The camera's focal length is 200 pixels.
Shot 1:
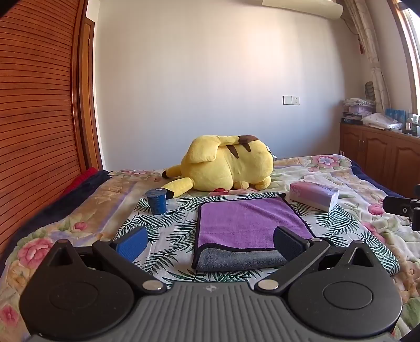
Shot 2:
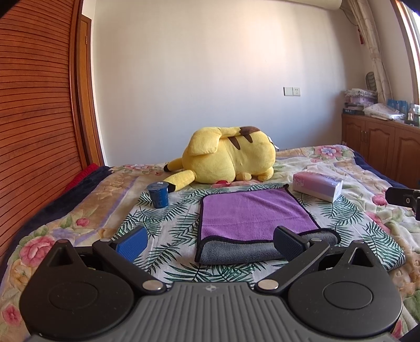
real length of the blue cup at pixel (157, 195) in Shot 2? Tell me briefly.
The maximum extent of the blue cup at pixel (157, 195) in Shot 2 is roughly 3.1 inches.
